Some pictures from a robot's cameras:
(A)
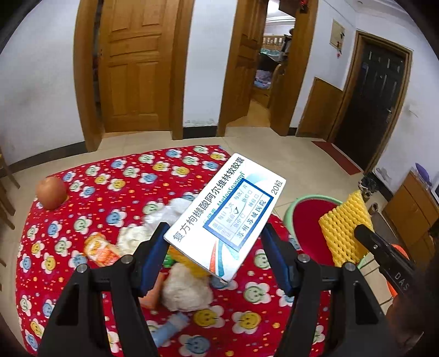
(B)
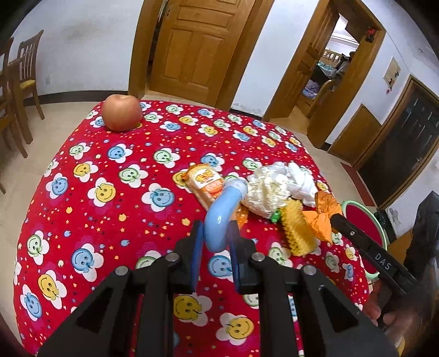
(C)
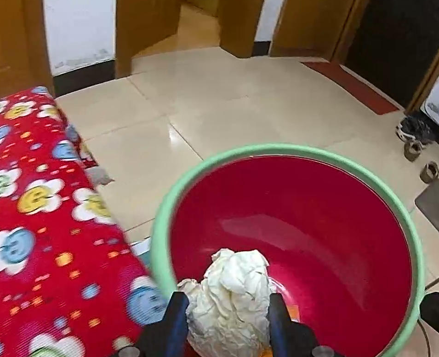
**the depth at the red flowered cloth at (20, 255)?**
approx. 15 centimeters

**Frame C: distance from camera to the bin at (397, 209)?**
approx. 24 centimeters

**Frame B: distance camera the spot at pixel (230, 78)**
approx. 131 centimeters

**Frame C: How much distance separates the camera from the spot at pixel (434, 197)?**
approx. 118 centimeters

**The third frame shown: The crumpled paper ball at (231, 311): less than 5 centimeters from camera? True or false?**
false

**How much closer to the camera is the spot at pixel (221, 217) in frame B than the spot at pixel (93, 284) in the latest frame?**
3 centimeters

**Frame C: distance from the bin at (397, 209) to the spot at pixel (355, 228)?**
approx. 6 centimeters

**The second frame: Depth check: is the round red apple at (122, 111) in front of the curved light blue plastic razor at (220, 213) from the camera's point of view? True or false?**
false

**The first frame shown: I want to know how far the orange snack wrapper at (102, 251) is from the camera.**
approx. 18 centimeters

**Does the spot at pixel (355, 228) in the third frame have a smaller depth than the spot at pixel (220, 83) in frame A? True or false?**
true

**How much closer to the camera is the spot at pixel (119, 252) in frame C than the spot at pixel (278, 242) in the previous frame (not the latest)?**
4 centimeters

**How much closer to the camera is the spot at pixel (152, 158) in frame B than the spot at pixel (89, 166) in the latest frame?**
21 centimeters

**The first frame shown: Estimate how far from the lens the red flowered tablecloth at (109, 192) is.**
approx. 29 centimeters

